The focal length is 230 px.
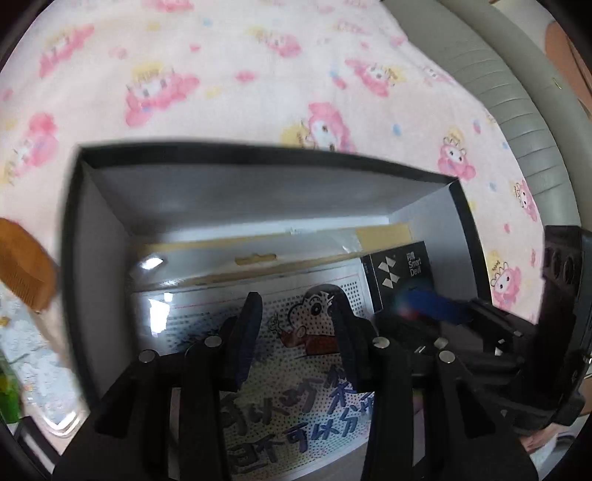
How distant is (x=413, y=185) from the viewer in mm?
181

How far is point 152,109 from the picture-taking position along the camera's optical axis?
15.7cm

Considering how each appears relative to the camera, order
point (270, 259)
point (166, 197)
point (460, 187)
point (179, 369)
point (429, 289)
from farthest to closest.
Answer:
1. point (429, 289)
2. point (460, 187)
3. point (270, 259)
4. point (166, 197)
5. point (179, 369)

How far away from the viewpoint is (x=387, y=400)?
0.163 feet

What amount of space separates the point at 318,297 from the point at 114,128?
229mm

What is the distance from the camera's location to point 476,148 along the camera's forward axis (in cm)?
27.3

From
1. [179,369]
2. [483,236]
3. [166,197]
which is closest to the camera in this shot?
[179,369]

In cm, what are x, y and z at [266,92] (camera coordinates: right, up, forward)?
(-3.0, 16.3, 20.8)

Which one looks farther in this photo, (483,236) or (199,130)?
(483,236)

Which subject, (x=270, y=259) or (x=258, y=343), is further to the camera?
(x=270, y=259)

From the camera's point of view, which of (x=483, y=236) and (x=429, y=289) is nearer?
(x=429, y=289)

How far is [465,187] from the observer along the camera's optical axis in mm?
268

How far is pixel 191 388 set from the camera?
0.178 ft

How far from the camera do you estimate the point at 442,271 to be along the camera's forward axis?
0.215 m

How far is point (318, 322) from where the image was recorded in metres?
0.148

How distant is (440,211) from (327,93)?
0.193m

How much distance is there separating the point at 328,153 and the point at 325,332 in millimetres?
114

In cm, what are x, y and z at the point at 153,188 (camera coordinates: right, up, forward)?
(-7.2, 2.8, 9.9)

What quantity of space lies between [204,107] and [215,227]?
0.120 metres

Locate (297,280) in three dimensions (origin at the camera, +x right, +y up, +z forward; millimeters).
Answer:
(3, -26, 151)

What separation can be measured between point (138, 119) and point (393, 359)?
24.9 centimetres

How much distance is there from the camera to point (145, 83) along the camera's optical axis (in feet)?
0.509

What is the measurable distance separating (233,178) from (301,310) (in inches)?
3.63
